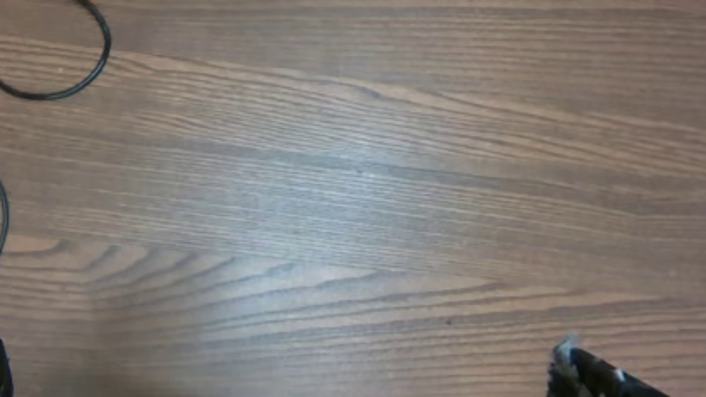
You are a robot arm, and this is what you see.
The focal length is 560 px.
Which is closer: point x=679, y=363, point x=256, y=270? Point x=256, y=270.
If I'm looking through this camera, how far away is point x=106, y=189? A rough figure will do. Roughly 420 mm.
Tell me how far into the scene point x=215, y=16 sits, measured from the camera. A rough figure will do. Roughly 465 mm.
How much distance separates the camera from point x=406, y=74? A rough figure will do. Roughly 501 mm.
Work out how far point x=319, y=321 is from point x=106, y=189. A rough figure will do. Roughly 200 mm.
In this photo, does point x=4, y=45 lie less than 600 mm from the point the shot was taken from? Yes.
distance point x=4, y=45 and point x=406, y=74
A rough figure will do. Roughly 342 mm.
